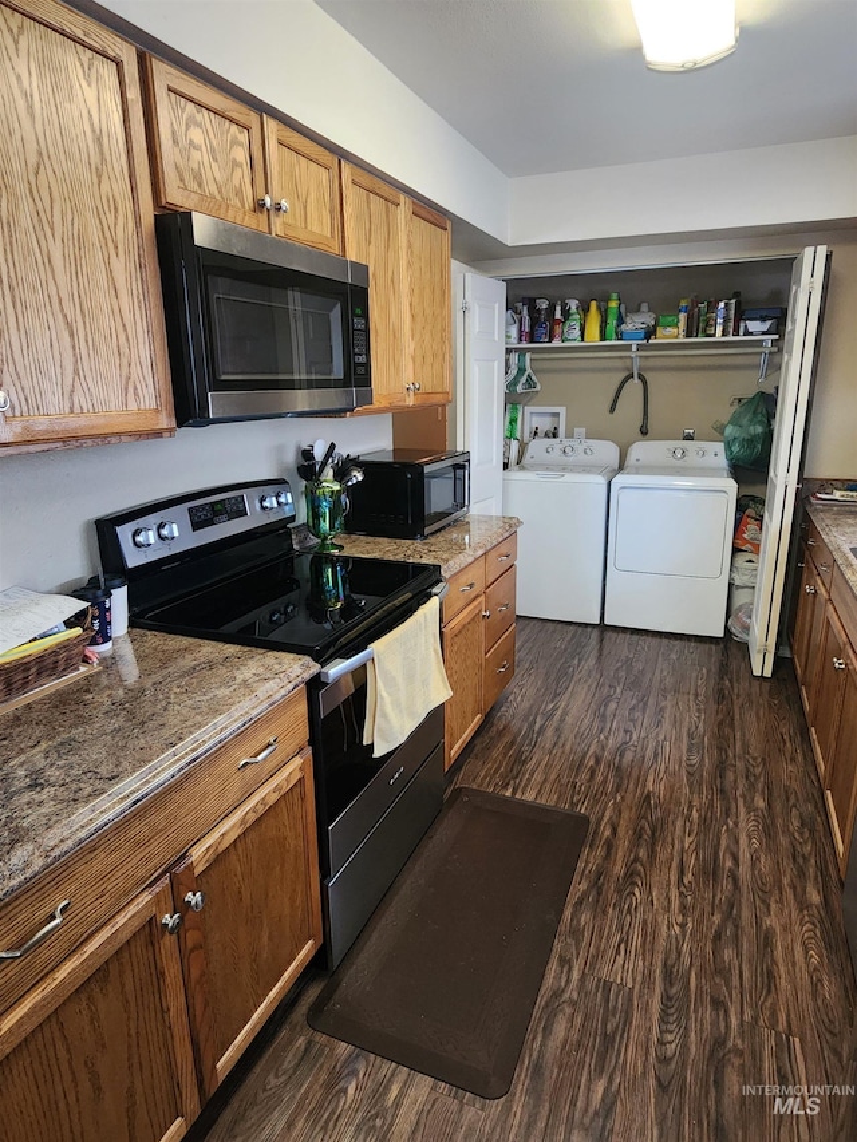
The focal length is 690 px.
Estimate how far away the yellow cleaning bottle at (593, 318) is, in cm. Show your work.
Edges: (593, 299), (592, 343)
Physical size ≈ 25.5 cm
Size in the image = √((593 − 592)² + (343 − 299)²) = 44 px
Depth = focal length × physical size / size in the image = 690 × 25.5 / 44 = 399.9 cm
